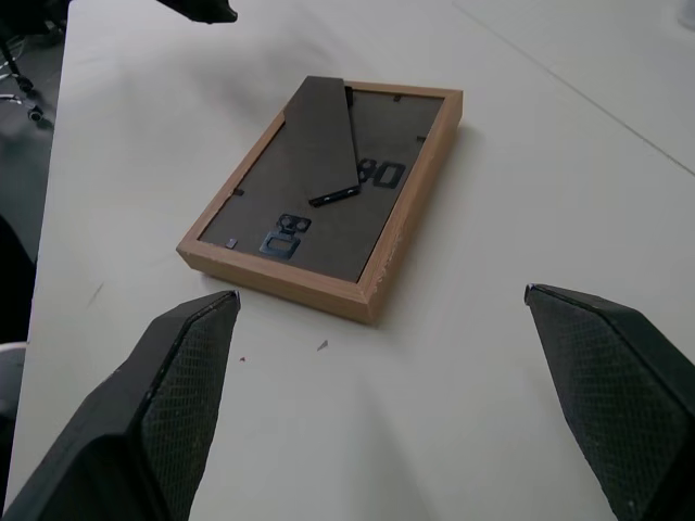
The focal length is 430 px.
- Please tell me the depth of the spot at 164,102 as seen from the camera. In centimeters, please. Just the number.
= 36.7
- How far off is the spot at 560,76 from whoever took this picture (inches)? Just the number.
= 10.9
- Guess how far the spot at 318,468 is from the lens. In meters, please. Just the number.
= 0.160
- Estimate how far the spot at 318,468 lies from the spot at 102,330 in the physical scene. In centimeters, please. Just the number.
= 14.4
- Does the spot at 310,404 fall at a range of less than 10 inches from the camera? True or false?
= True
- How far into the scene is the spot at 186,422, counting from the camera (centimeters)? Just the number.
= 6.9
